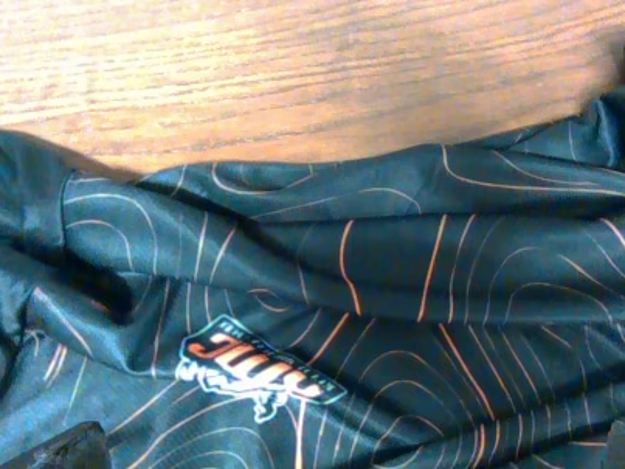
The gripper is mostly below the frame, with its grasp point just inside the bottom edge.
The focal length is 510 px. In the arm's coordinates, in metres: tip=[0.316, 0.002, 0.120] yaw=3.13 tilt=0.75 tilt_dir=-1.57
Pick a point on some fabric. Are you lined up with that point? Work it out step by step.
Fabric: at (503, 289)
Spot straight below the gripper: (356, 451)
Offset right in the picture ~ 0.069 m
Offset up in the picture ~ 0.072 m
Picture right, in the arm's axes = (cos(yaw), sin(yaw)) = (cos(3.13), sin(3.13)) = (-1.000, 0.012)
Picture up, in the arm's axes = (-sin(yaw), cos(yaw)) = (-0.012, -1.000)
Move = offset right * picture right + offset up * picture up = 0.069 * (-1.000, 0.012) + 0.072 * (-0.012, -1.000) = (-0.070, -0.071) m
Target = tip + move = (0.316, 0.002) + (-0.070, -0.071) = (0.246, -0.069) m
Length of the move = sqrt((-0.070)**2 + (-0.071)**2) = 0.100 m
Lined up (within 0.02 m)? 0.100 >= 0.02, so no
